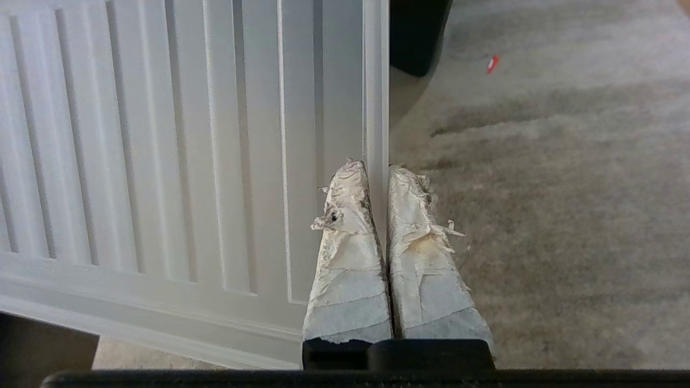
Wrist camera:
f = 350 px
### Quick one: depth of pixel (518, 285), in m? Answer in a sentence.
The z-distance from the camera to pixel (518, 285) is 0.699 meters.

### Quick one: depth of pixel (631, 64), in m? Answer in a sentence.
The z-distance from the camera to pixel (631, 64) is 0.897 meters.

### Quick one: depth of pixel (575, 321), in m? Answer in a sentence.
The z-distance from the camera to pixel (575, 321) is 0.653 meters.

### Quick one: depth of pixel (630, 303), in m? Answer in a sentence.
The z-distance from the camera to pixel (630, 303) is 0.651 meters.

